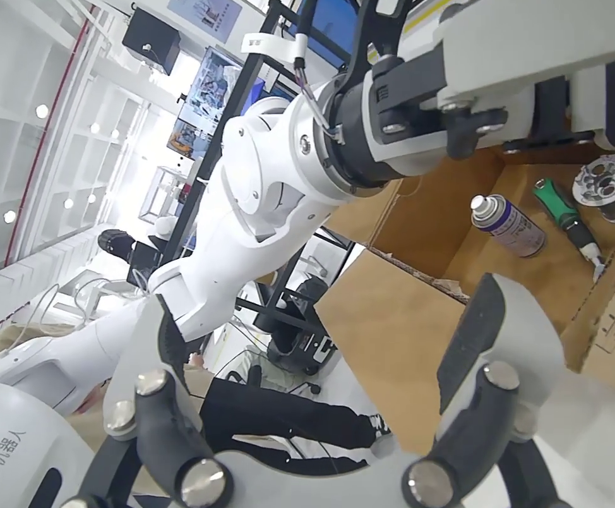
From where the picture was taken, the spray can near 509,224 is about 336 millimetres away.
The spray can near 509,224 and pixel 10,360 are 672 millimetres apart.
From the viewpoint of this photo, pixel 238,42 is 3127 millimetres away.
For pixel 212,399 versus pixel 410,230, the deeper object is pixel 212,399.
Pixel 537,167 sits 411 millimetres from the camera.
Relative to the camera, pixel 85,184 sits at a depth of 5099 millimetres.
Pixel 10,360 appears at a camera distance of 420 millimetres.
